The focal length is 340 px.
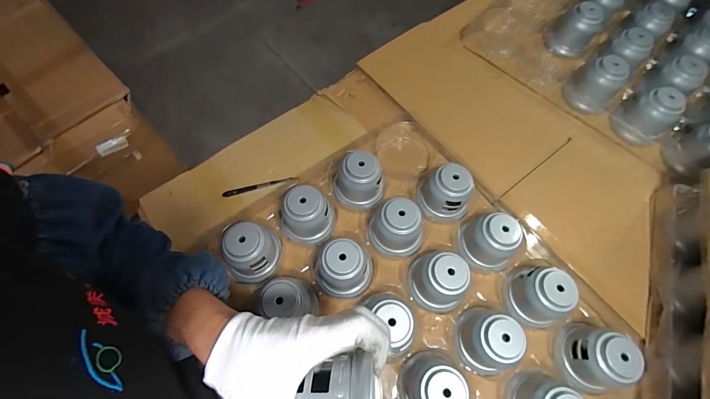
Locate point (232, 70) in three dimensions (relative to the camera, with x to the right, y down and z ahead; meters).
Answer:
(-0.598, -0.628, 1.655)

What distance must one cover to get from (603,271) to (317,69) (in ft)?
5.88

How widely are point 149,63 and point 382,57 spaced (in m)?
1.56

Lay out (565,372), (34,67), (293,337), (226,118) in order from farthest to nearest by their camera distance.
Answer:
1. (226,118)
2. (34,67)
3. (565,372)
4. (293,337)

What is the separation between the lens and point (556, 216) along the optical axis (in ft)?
1.99

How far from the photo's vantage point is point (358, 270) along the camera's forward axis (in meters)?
0.48

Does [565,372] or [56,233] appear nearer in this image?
[56,233]

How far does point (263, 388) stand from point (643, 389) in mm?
541

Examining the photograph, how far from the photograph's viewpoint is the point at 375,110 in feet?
2.29

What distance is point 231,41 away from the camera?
168.7 centimetres

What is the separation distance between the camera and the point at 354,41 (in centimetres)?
185.5

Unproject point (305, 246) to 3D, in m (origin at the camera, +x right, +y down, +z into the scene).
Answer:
(-0.083, 0.079, 0.570)

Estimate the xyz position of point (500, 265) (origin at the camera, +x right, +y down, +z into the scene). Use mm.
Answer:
(230, 105, 539)

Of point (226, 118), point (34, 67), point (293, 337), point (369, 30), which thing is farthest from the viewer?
point (369, 30)

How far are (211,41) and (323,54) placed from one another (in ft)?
1.94

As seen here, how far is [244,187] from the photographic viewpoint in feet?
2.01

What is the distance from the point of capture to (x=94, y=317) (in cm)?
21.0

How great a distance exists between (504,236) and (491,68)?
42.0 cm

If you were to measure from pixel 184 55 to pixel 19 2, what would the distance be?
668 mm

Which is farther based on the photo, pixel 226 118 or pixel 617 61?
pixel 226 118

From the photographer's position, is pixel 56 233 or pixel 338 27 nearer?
pixel 56 233

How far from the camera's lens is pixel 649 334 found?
51.7cm

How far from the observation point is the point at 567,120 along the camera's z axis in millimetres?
685
